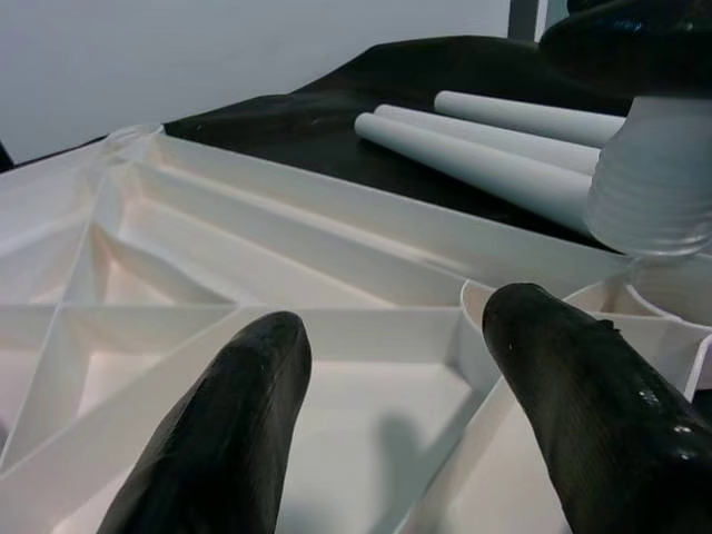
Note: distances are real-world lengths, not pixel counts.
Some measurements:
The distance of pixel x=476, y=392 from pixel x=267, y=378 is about 12.7 centimetres.
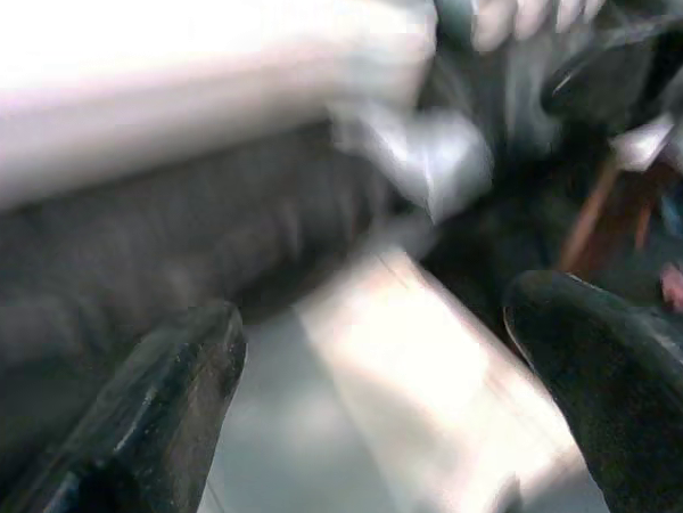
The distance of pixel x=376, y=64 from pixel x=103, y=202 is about 14.0 centimetres.
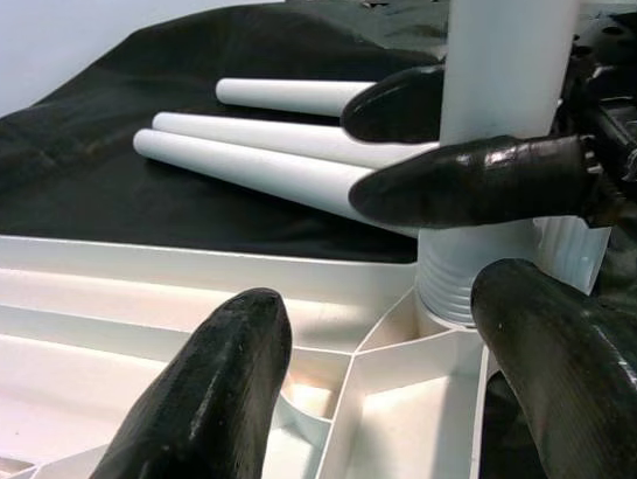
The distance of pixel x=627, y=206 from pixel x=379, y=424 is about 11.7 centimetres.
